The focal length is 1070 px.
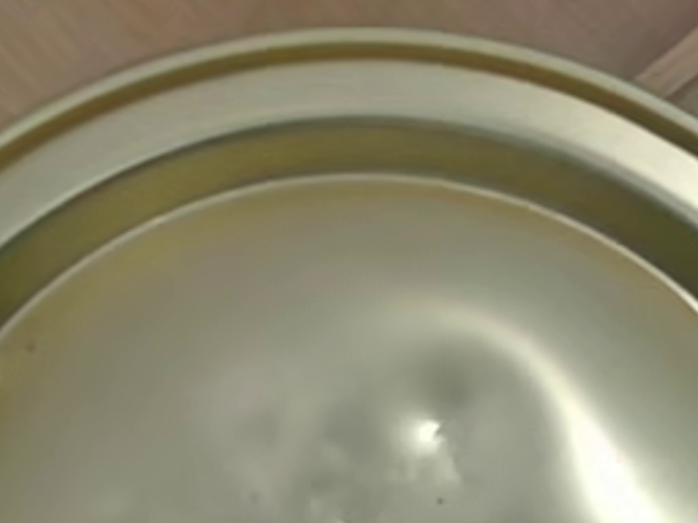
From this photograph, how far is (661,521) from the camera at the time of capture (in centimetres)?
13.7

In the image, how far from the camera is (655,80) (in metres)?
0.232

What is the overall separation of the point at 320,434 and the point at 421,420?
1.4cm

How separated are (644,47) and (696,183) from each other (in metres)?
0.133

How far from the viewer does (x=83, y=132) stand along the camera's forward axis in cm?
14.7

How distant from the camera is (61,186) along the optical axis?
147 millimetres

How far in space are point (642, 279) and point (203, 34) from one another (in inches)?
6.01

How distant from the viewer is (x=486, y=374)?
0.468ft

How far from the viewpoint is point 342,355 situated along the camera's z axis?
14.5 centimetres

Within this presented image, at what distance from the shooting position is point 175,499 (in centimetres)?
14.4

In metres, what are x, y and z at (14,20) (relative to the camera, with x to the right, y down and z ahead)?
(-0.079, -0.057, 0.265)

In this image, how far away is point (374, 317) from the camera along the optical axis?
14.5 cm

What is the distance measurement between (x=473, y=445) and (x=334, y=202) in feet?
0.127

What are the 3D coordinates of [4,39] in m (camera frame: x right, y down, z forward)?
(-0.081, -0.052, 0.264)

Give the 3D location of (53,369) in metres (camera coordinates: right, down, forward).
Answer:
(-0.040, 0.015, 0.149)

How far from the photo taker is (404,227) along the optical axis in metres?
0.148

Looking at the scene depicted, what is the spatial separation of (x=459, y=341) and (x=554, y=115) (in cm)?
3.3

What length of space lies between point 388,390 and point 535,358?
0.020 metres
